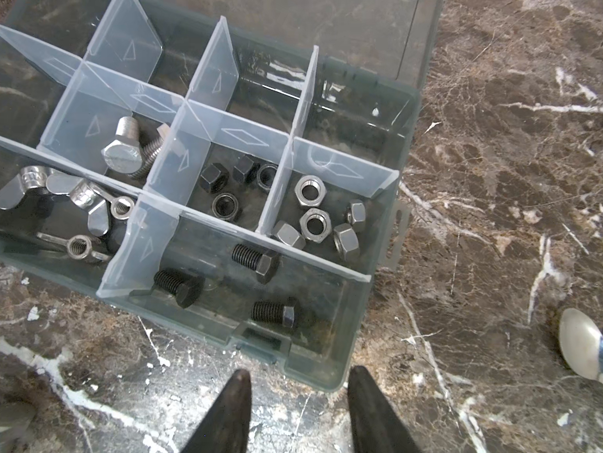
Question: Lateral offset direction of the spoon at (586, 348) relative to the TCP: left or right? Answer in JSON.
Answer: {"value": "right"}

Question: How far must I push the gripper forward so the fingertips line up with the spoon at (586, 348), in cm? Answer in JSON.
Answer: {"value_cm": 7.3}

